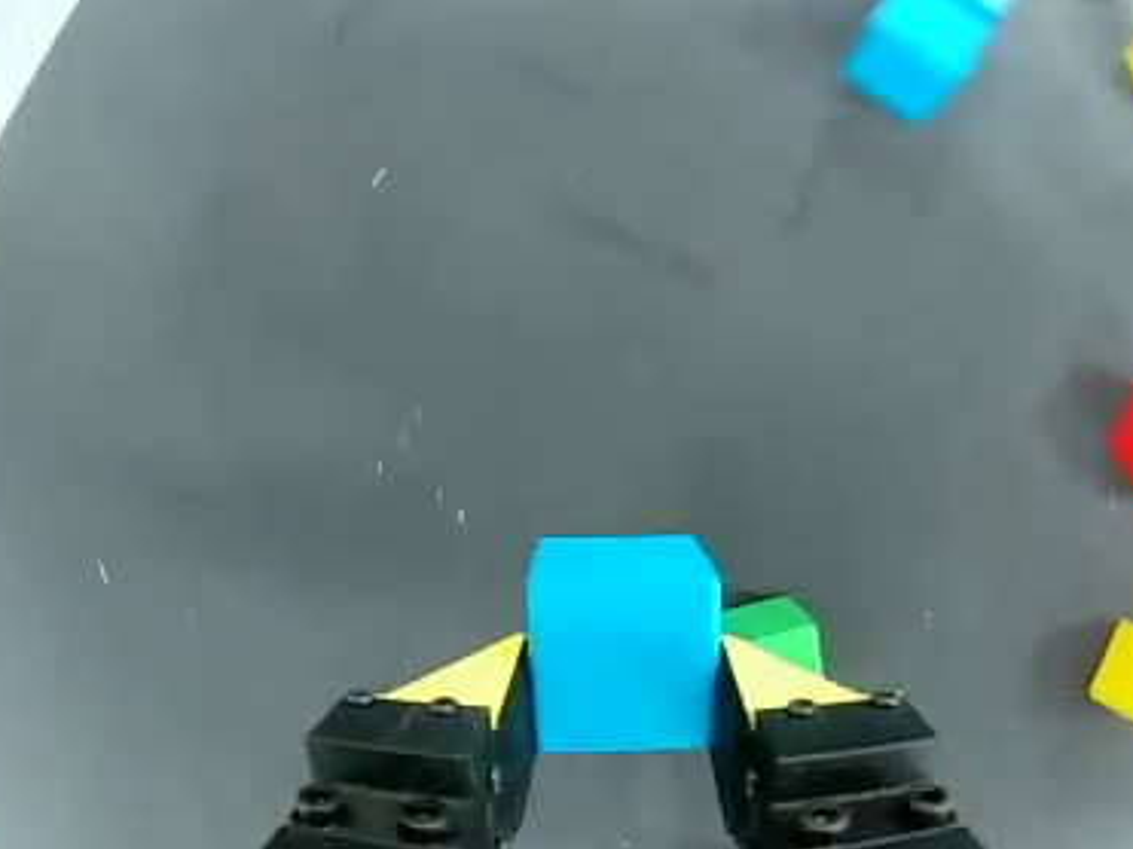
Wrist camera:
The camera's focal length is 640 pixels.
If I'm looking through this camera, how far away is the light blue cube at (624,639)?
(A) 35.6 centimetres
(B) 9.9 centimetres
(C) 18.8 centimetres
(B) 9.9 centimetres
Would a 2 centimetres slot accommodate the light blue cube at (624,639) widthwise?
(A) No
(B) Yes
(A) No
